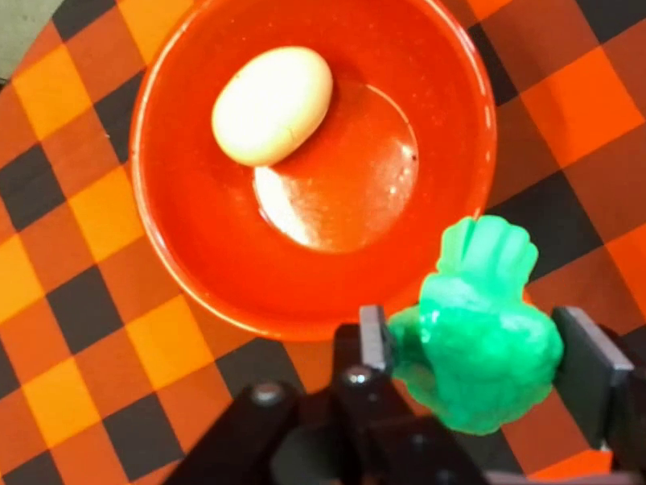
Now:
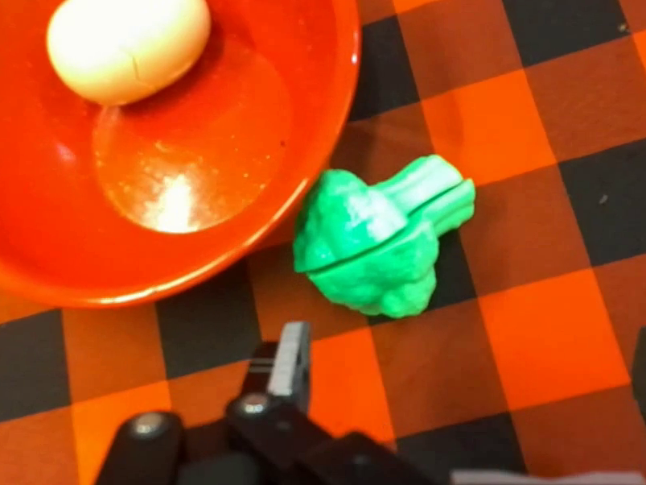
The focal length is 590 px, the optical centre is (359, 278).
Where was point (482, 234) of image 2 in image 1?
[595, 193]
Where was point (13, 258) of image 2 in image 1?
[264, 311]
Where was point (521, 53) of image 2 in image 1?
[596, 32]
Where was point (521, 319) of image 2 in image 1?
[644, 253]
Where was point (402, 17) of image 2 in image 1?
[485, 23]
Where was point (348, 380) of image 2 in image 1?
hidden
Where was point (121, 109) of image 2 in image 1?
[270, 161]
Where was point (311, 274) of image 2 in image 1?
moved
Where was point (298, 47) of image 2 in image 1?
[414, 81]
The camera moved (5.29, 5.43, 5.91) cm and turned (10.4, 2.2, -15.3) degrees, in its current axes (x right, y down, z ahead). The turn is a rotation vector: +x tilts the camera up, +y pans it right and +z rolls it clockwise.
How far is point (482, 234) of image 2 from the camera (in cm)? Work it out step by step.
In image 1: (595, 193)
Lens distortion: small
Without the rotation = (595, 193) rotated by (-10.4, -2.2, 15.3) degrees = (569, 361)
Shift in y = 361 − 234 = 127 px
Pixels from centre = 361 − 278 = 83 px
Depth = (focal length × move down − pixels from centre × move ahead) / shift = (590 × 5.43 − 83 × 5.91) / 127 = (3203.7 − 490.53) / 127 = 2713.17 / 127 = 21.4 cm
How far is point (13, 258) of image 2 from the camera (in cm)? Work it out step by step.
In image 1: (264, 311)
Lens distortion: small
Without the rotation = (264, 311) rotated by (-10.4, -2.2, 15.3) degrees = (218, 390)
Shift in x = 218 − 13 = 205 px
Pixels from centre = 218 − 359 = -141 px
Depth = (focal length × move right − pixels from centre × move ahead) / shift = (590 × 5.29 − (-141) × 5.91) / 205 = (3121.1 − (-833.31)) / 205 = 3954.41 / 205 = 19.3 cm
